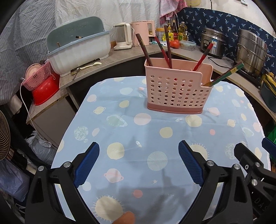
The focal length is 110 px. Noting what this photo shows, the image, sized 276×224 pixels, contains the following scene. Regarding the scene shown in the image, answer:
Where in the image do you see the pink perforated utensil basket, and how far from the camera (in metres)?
(178, 89), 0.249 metres

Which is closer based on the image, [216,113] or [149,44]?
[216,113]

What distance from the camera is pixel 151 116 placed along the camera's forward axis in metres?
0.312

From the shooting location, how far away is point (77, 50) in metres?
0.435

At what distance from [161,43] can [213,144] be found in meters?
0.912

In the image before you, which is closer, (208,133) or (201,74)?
(201,74)

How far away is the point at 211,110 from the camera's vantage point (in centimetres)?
29.9

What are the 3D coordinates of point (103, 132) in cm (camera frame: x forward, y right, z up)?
(28.6, -9.8, -5.7)

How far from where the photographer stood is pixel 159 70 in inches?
8.81

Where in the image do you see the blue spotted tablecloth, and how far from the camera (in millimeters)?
(148, 134), 271 millimeters

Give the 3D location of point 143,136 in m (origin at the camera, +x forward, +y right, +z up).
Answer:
(0.270, 0.014, -0.063)

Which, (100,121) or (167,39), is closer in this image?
(167,39)

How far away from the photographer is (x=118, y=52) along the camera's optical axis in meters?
0.663

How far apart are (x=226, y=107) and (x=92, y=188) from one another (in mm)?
483

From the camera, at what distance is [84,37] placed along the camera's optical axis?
1.331 feet

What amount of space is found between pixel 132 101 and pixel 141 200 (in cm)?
29.2

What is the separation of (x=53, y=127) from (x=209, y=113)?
2.745 ft

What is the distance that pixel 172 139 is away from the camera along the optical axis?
25.6 centimetres

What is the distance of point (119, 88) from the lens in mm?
409
